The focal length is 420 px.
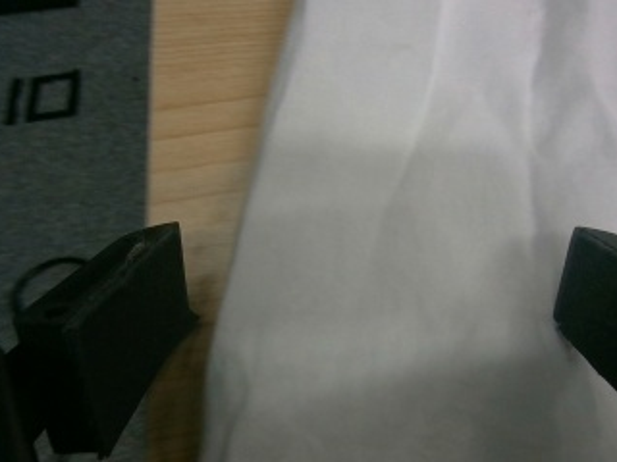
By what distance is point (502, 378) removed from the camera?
9.6 cm

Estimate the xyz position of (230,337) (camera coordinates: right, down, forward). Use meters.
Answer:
(-0.019, 0.026, 0.103)

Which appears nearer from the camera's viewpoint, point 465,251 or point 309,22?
point 465,251

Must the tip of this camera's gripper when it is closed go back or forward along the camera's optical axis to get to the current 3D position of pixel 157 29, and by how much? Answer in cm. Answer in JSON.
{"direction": "forward", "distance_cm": 3.0}

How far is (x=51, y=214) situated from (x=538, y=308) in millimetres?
844

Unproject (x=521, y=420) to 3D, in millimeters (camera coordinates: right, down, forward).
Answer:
(50, 44, 94)

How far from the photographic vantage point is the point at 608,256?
0.075 metres

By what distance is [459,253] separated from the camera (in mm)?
107

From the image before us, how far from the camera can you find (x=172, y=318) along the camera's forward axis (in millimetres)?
85

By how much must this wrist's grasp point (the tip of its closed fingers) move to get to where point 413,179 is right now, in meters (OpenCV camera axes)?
(0.013, -0.022, 0.004)

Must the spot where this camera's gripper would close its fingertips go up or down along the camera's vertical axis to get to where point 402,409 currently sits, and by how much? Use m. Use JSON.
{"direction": "down", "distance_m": 0.034}

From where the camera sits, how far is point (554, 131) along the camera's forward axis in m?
0.118

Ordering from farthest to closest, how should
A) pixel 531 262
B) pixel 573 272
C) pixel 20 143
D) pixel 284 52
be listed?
pixel 20 143
pixel 284 52
pixel 531 262
pixel 573 272

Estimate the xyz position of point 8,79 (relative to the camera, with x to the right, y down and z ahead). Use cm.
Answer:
(-61.8, -31.3, 89.8)

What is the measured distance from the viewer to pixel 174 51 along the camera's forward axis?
0.139 m

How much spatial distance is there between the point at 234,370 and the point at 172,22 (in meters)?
0.116

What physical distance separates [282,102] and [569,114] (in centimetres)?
8.6

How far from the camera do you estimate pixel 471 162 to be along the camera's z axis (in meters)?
0.116

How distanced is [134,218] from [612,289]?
76.8cm

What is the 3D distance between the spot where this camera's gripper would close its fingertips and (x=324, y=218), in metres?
0.016

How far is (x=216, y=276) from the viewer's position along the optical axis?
11.1 cm

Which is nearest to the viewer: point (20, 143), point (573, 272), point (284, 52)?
point (573, 272)

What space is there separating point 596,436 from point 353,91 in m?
0.107

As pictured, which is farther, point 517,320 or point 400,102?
point 400,102

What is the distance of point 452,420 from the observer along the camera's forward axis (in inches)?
3.75

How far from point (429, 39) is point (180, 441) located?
0.135 metres
